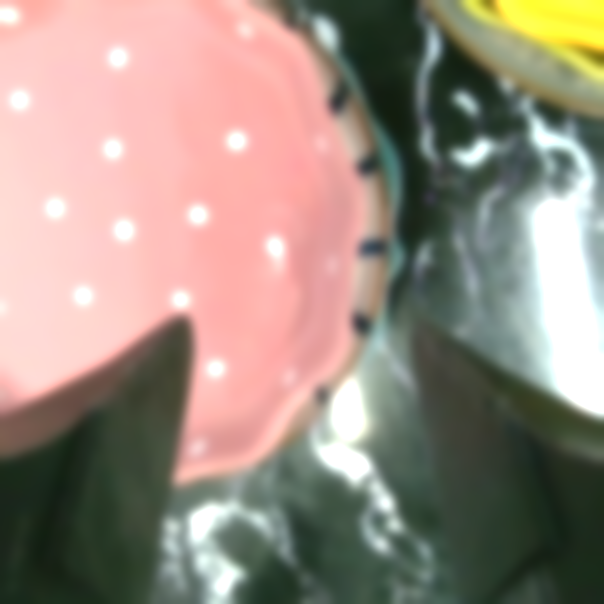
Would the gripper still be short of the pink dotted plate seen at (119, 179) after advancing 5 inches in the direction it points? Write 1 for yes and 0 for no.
0
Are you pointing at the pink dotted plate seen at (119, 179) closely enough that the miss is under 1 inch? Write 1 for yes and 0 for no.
0
